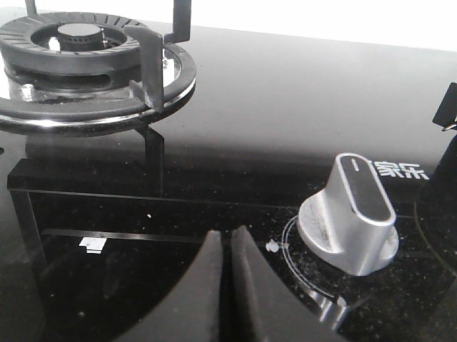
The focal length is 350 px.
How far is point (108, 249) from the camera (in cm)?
16.2
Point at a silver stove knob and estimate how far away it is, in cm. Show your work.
Position in the image: (346, 221)
Edges: (326, 261), (381, 184)
Size in the image = √((381 − 326)² + (261 − 184)²) = 95 px
Actual size ≈ 4.1 cm
Distance = focal length × actual size ÷ size in the image = 350 × 4.1 ÷ 95 = 15.1 cm
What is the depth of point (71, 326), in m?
0.13
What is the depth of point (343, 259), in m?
0.15
